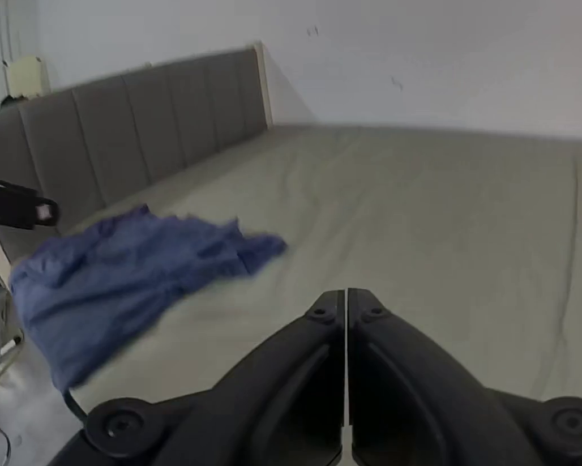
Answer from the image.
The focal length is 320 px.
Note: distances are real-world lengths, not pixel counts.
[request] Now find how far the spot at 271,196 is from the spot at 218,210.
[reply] Approximately 12.6 centimetres
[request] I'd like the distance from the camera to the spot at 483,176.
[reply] Approximately 65.6 centimetres
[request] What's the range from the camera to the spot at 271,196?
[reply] Approximately 74.7 centimetres
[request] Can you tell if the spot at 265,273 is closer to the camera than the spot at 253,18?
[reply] Yes
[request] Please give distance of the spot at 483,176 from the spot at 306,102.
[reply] Approximately 83.1 centimetres
